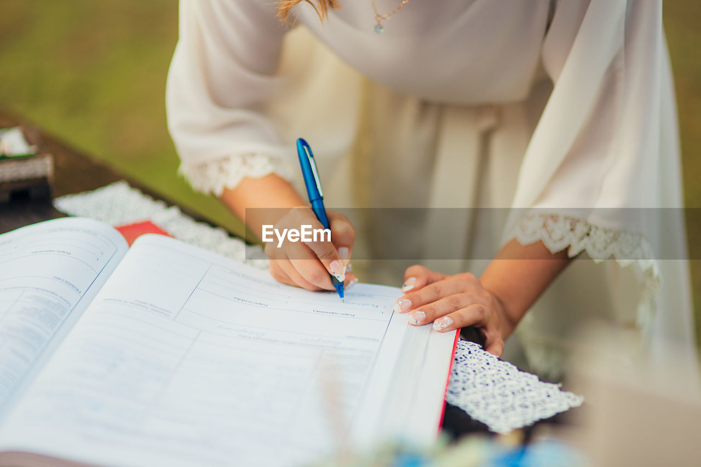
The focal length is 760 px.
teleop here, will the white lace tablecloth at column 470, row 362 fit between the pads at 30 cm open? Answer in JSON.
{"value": true}
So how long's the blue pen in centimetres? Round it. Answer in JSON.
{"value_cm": 14}
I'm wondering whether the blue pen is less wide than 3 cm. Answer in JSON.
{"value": true}
